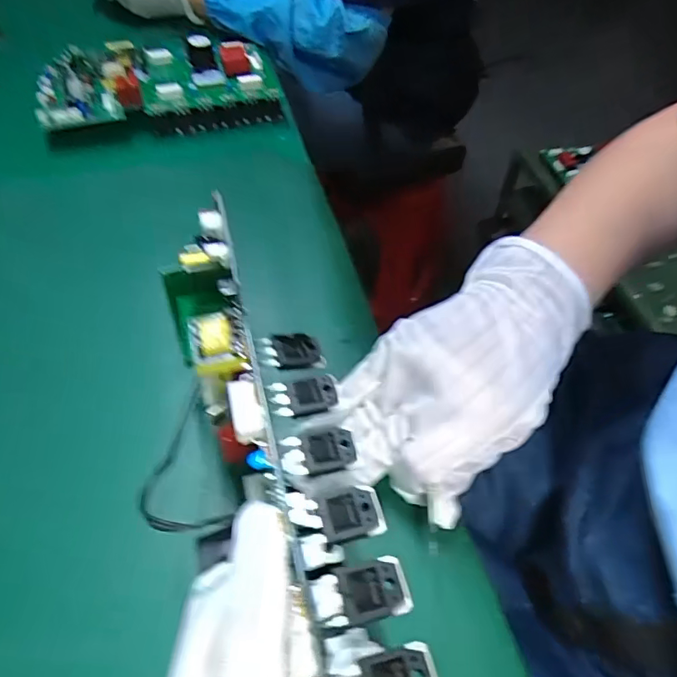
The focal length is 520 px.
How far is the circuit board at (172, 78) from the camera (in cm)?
53.0
